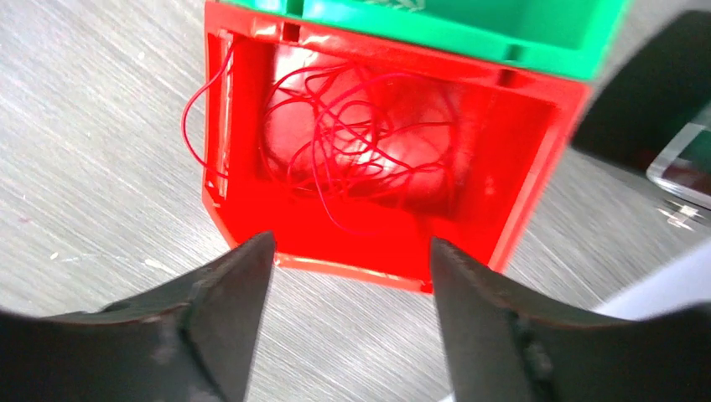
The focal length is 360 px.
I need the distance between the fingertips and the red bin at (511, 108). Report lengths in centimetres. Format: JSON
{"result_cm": 12.3}
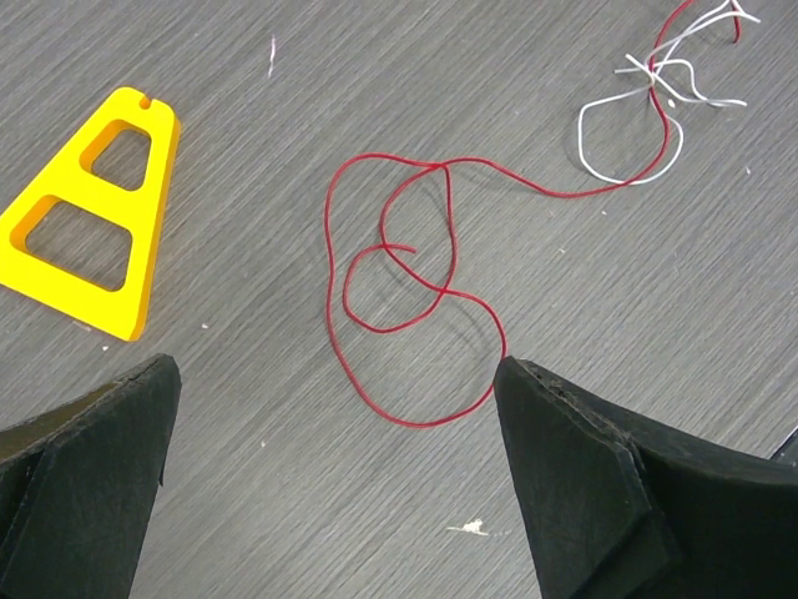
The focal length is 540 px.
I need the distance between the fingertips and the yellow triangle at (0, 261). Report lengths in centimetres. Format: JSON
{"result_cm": 22.8}
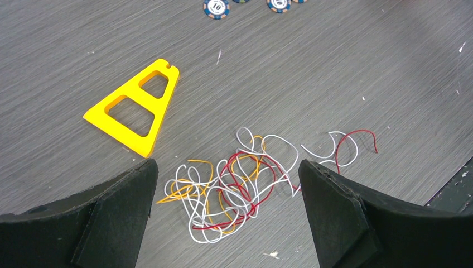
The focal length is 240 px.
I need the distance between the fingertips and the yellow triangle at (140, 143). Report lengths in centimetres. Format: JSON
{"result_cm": 20.0}
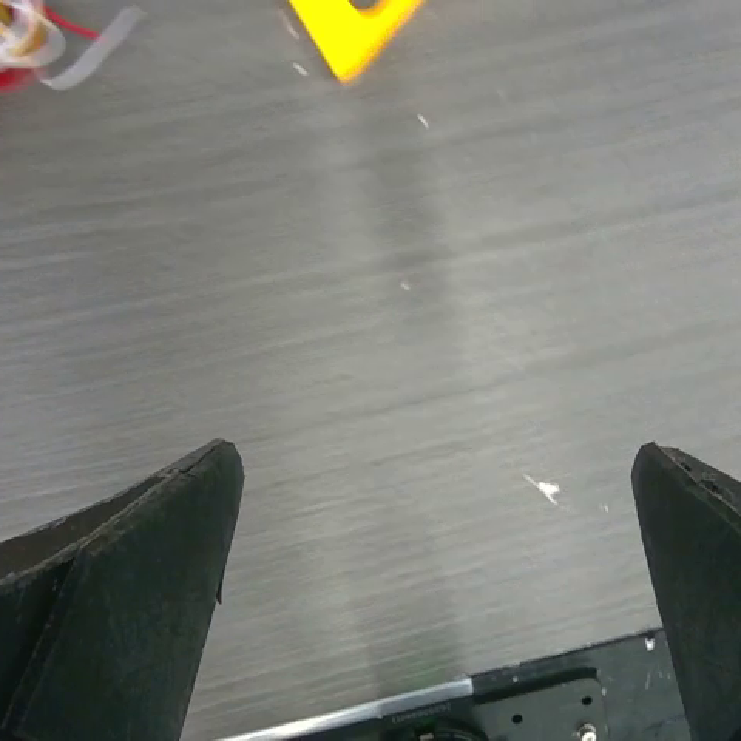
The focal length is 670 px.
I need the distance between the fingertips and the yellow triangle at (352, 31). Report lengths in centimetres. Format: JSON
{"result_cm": 19.8}
